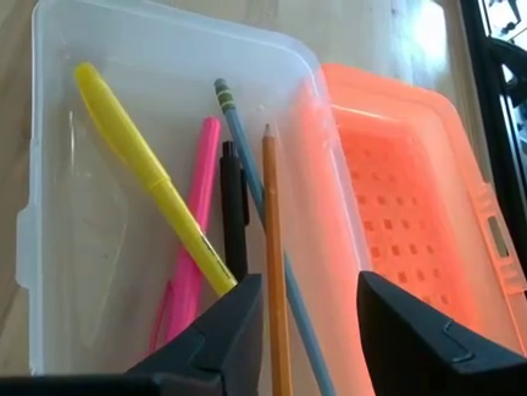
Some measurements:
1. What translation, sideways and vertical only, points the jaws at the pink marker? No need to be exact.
5 centimeters to the left / 3 centimeters down
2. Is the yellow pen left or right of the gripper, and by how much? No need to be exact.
7 centimeters to the left
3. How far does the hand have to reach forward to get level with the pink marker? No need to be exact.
4 centimeters
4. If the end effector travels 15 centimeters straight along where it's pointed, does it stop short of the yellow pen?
No
